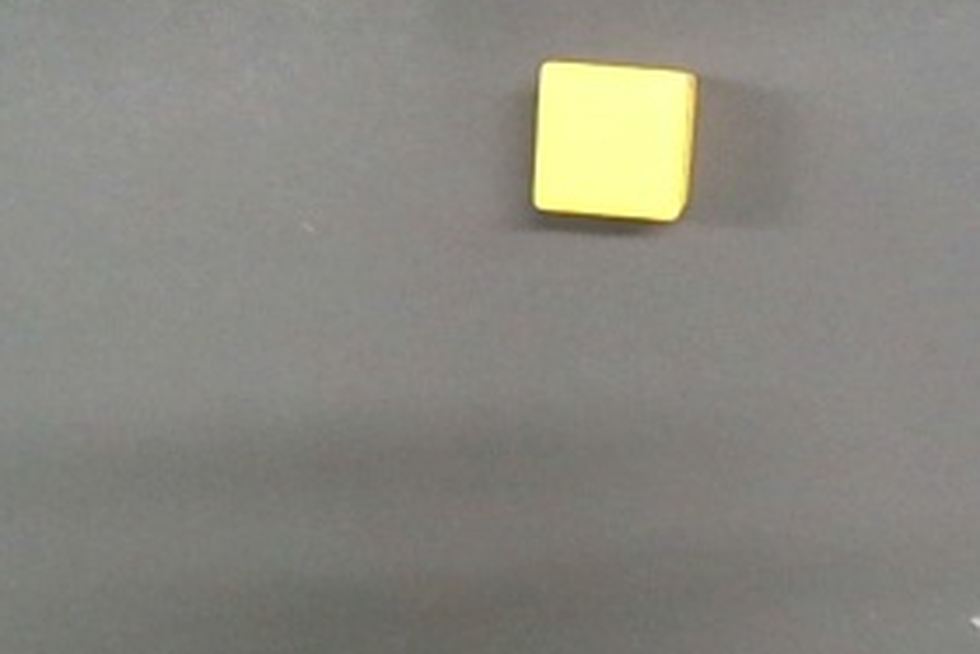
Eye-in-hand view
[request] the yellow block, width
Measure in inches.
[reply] about 2 in
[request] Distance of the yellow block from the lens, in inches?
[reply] about 18 in
